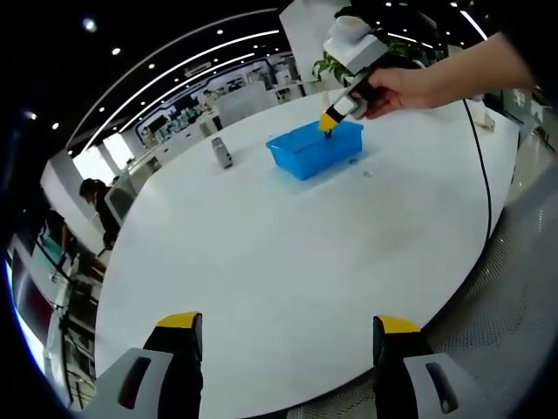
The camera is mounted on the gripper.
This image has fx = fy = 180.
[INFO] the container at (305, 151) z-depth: 28 cm
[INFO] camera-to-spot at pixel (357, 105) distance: 20 cm
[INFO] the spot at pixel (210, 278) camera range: 23 cm
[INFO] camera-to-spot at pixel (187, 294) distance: 22 cm
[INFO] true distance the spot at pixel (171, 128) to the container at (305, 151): 567 cm
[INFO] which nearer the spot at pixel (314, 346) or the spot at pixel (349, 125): the spot at pixel (314, 346)
